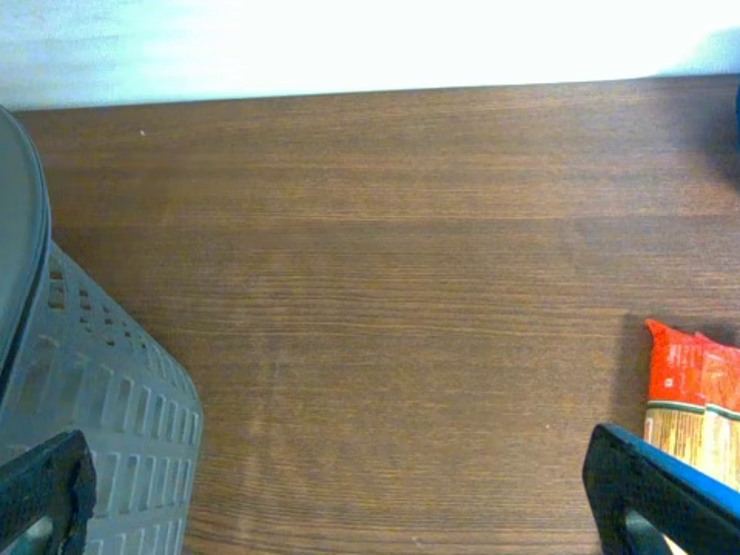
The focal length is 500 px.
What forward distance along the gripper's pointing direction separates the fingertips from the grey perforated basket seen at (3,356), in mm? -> Something like 46 mm.
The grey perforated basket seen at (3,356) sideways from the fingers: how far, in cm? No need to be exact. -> Best guess: 10 cm to the left.
